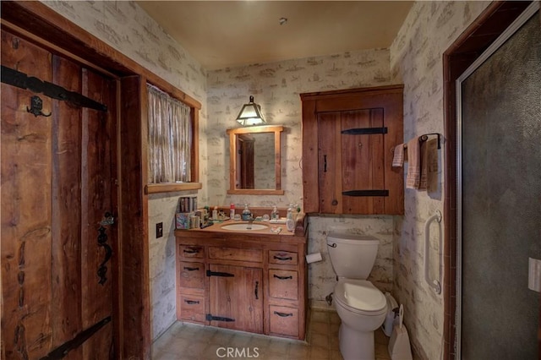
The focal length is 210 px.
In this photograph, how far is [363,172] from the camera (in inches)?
76.9

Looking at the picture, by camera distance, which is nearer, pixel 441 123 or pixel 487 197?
pixel 487 197

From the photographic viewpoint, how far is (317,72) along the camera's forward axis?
2.37 m

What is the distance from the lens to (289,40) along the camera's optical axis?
2.07 m

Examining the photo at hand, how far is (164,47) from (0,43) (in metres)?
1.10

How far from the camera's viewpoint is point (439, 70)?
1332 mm

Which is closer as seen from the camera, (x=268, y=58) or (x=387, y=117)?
(x=387, y=117)

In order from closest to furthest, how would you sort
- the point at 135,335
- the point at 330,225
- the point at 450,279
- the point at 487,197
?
the point at 487,197 → the point at 450,279 → the point at 135,335 → the point at 330,225

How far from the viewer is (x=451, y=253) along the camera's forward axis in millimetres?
1258

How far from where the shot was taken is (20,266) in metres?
1.12

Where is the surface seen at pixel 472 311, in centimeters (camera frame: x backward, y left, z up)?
(-113, -107, -69)

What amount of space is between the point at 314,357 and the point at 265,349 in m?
0.40

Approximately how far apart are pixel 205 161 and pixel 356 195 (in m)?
1.75

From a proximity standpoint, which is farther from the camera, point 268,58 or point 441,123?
point 268,58

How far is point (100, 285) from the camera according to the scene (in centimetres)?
157

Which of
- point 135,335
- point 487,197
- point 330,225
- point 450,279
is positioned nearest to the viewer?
point 487,197

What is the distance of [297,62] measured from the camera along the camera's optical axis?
2400mm

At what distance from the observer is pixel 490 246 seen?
3.30 ft

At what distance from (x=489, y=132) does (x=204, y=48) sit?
237 centimetres

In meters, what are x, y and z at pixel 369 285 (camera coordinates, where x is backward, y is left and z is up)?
(-1.85, -0.85, -0.90)

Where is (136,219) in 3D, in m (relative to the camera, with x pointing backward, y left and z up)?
(-1.64, 1.03, -0.30)

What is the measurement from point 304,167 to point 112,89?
1.69 m

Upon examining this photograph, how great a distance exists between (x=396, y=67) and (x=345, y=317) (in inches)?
89.5
